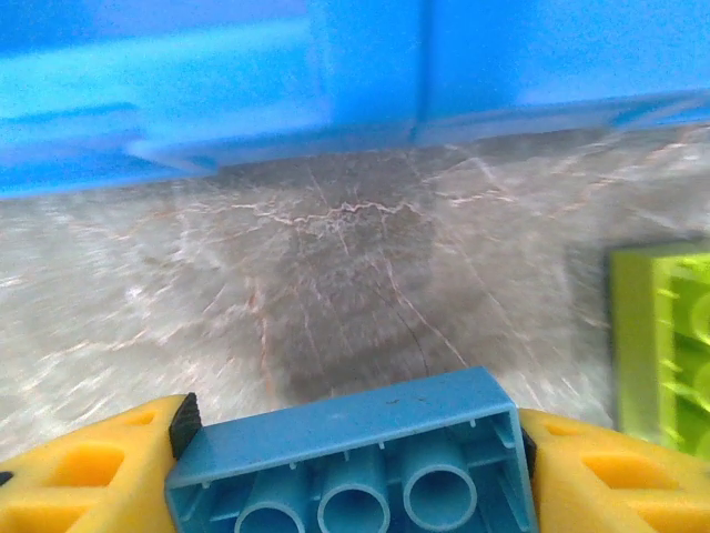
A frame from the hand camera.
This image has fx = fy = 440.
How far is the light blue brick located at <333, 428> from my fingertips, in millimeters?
14 millimeters from the fingertips.
